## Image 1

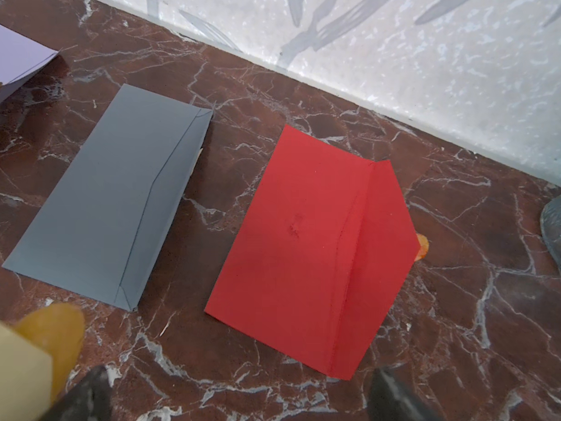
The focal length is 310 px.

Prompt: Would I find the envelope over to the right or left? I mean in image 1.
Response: left

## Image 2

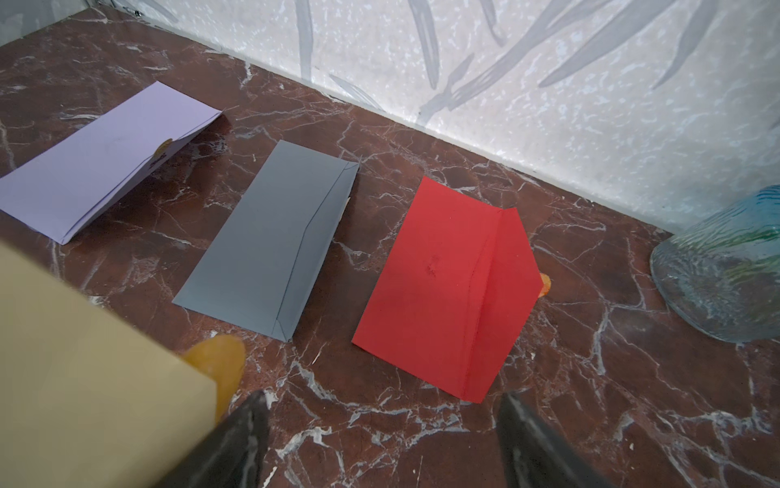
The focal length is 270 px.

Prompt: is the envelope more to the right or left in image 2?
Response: left

